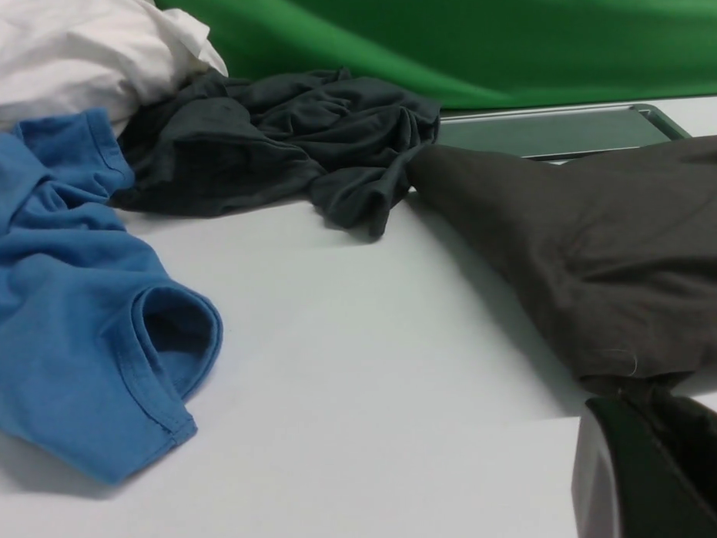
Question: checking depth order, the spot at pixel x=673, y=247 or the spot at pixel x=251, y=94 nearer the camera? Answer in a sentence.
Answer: Checking the spot at pixel x=673, y=247 against the spot at pixel x=251, y=94, the one with less depth is the spot at pixel x=673, y=247.

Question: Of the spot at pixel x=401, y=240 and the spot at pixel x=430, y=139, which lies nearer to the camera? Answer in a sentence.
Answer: Measured from the camera, the closer of the spot at pixel x=401, y=240 and the spot at pixel x=430, y=139 is the spot at pixel x=401, y=240.

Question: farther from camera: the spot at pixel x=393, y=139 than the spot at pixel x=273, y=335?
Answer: Yes

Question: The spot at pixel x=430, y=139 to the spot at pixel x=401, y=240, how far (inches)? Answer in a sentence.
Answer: A string stretched from the spot at pixel x=430, y=139 to the spot at pixel x=401, y=240 would measure 5 in.

